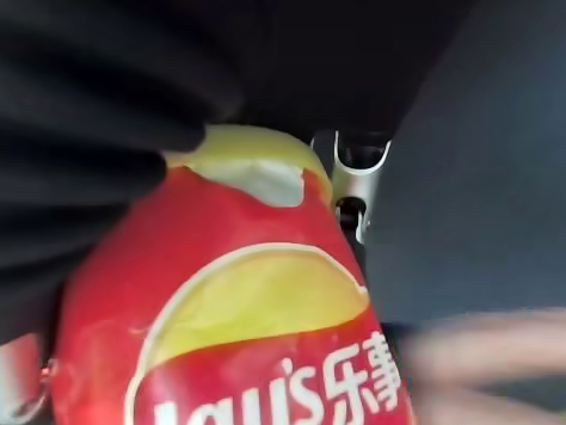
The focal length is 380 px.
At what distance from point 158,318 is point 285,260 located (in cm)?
2.6

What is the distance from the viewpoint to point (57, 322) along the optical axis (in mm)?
73

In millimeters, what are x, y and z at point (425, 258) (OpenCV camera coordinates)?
(125, 41, 338)

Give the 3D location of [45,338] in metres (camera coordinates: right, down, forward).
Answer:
(-0.049, 0.026, 0.073)

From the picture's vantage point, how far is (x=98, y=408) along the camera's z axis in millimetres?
64

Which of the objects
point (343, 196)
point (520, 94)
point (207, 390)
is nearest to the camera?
point (207, 390)

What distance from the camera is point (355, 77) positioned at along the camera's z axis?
0.07 meters

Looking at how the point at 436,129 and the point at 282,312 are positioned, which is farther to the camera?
the point at 436,129

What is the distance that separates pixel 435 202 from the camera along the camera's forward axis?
1.068 feet

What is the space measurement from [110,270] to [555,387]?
1.092ft

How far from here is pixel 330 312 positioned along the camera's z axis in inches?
2.92

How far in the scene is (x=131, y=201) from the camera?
7.0 centimetres

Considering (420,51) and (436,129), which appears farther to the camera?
(436,129)

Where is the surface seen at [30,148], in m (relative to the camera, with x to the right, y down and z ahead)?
(-0.035, -0.009, 0.052)

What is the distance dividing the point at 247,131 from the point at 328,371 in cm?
5.3

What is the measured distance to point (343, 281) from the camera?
0.08m

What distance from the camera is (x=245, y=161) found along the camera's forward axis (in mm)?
81

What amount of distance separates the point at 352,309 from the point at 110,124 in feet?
0.19

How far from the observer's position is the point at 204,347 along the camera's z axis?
0.06 meters

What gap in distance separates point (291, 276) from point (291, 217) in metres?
0.01

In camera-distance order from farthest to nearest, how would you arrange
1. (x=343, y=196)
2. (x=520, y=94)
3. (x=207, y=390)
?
1. (x=520, y=94)
2. (x=343, y=196)
3. (x=207, y=390)

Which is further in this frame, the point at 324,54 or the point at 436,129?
the point at 436,129

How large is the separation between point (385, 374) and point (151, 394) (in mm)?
47
